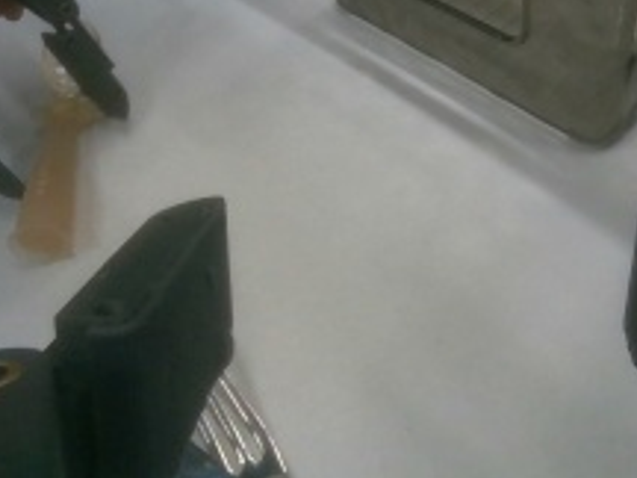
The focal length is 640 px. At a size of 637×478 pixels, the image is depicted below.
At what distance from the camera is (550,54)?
0.649ft

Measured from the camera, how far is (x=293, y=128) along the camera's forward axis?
0.837 ft

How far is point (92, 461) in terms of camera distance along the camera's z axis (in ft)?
0.237

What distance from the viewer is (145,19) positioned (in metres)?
0.323

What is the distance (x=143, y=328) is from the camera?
69mm

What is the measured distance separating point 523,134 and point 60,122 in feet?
0.629

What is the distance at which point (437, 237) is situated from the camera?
0.211 m

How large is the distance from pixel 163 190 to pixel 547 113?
146 millimetres

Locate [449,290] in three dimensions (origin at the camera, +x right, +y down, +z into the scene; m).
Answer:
(0.041, 0.016, 0.199)

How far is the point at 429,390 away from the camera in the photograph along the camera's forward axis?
0.600 ft

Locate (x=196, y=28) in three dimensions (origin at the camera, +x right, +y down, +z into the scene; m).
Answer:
(-0.059, -0.102, 0.309)

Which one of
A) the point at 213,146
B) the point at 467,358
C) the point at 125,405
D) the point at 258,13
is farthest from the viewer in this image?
the point at 258,13

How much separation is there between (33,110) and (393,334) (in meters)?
0.203

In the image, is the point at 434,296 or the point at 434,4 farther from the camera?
the point at 434,4

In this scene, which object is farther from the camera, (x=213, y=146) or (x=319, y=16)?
(x=319, y=16)

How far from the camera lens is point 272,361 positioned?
0.655 ft

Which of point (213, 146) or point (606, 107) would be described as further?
point (213, 146)

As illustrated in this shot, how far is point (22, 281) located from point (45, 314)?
2.0 centimetres

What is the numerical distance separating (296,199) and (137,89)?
10.6cm

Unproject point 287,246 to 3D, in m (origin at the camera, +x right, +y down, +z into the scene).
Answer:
(-0.010, 0.002, 0.223)

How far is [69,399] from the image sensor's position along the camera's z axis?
0.070 m

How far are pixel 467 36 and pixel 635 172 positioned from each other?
7.6 cm

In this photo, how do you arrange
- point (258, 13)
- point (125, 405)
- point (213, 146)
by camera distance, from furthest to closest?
point (258, 13) > point (213, 146) > point (125, 405)
